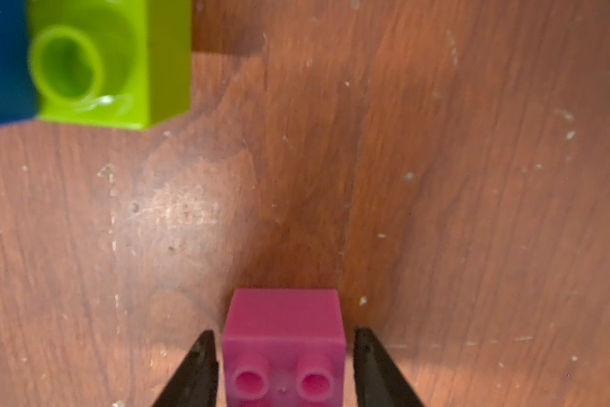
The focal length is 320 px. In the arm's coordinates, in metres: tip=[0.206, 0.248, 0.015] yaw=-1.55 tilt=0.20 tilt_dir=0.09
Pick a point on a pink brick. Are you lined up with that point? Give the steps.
Pink brick: at (282, 374)
Going straight down, the gripper lands at: (291, 349)
Offset right in the picture: about -0.002 m
Offset up in the picture: about 0.003 m
Picture right, in the arm's axes = (cos(yaw), sin(yaw)) = (cos(-1.55), sin(-1.55)) = (0.021, -1.000)
Picture up, in the arm's axes = (-sin(yaw), cos(yaw)) = (1.000, 0.021)
Move = offset right * picture right + offset up * picture up = -0.002 * (0.021, -1.000) + 0.003 * (1.000, 0.021) = (0.003, 0.002) m
Goal = tip + move = (0.206, 0.248) + (0.003, 0.002) = (0.209, 0.250) m
Length of the move = sqrt(0.003^2 + 0.002^2) = 0.004 m
Lined up (within 0.02 m)? 0.004 < 0.02, so yes
